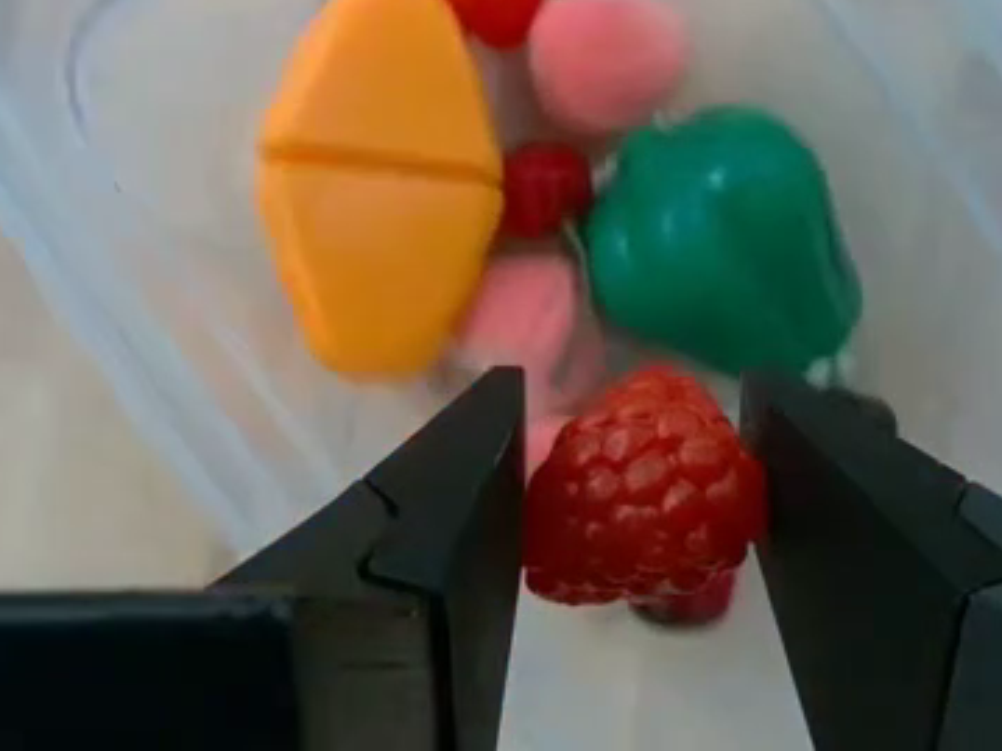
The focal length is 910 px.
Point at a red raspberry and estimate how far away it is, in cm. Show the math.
Location: (646, 498)
Edge pixels: (634, 374), (650, 597)
Span in the image = √((650 - 634)² + (597 - 374)²) = 224 px
Actual span ≈ 2.4 cm
Distance from the camera = focal length × actual span / span in the image = 910 × 2.4 / 224 = 9.8 cm
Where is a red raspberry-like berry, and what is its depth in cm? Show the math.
Location: (545, 182)
Edge pixels: (547, 143), (547, 235)
Span in the image = 235 - 143 = 92 px
Actual span ≈ 1.9 cm
Distance from the camera = focal length × actual span / span in the image = 910 × 1.9 / 92 = 18.8 cm
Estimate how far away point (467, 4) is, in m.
0.190
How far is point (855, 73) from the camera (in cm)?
21.5
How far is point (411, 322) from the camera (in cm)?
17.1
